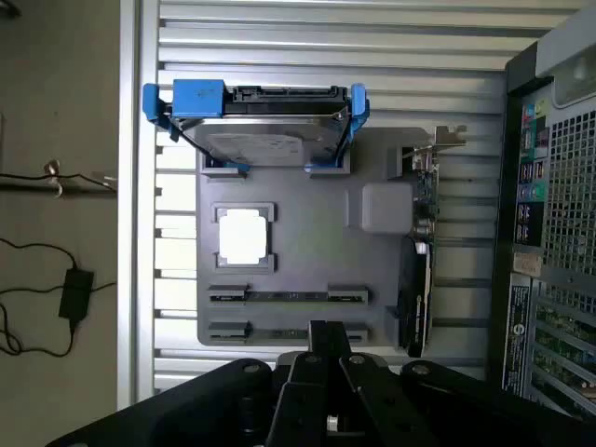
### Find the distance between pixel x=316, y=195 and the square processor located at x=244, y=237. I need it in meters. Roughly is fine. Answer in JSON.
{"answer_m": 0.08}

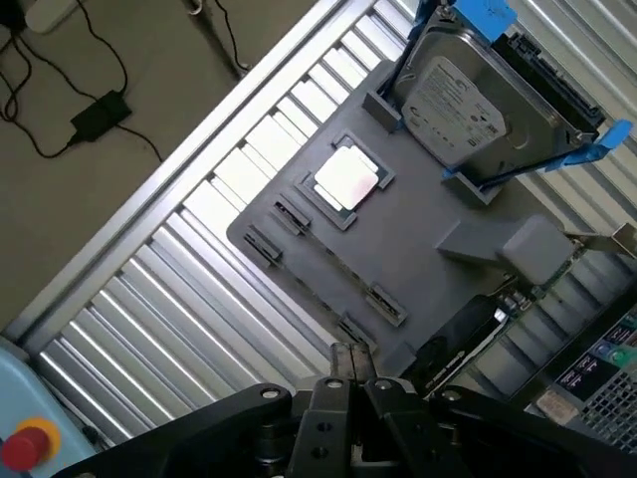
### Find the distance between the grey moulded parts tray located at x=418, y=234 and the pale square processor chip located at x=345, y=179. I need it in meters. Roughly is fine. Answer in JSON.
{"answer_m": 0.08}

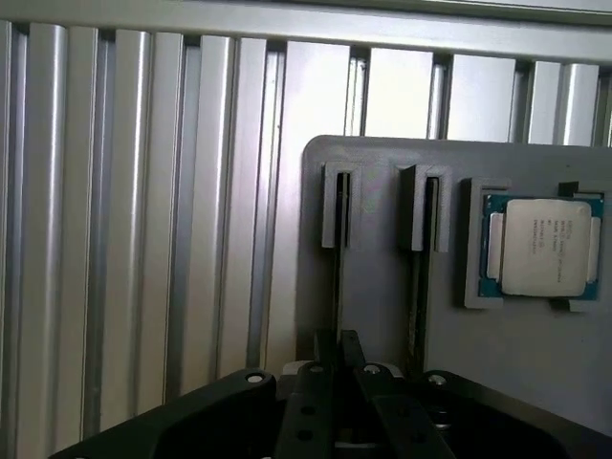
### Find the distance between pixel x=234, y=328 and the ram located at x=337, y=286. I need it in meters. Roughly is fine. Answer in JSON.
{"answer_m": 0.06}

